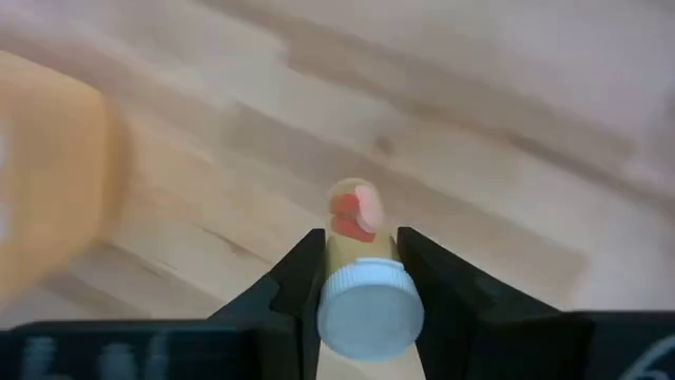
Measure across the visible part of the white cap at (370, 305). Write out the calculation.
Actual span ≈ 2.5 cm
Edges: (370, 259), (370, 360)
Apparent span = 360 - 259 = 101 px
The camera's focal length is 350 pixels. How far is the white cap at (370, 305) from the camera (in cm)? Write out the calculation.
Distance = focal length · actual span / apparent span = 350 · 2.5 / 101 = 8.7 cm
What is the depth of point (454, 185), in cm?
18.7
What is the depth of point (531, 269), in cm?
18.6
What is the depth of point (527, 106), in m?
0.17
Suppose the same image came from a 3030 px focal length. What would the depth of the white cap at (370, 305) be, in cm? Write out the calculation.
Distance = focal length · actual span / apparent span = 3030 · 2.5 / 101 = 75.0 cm
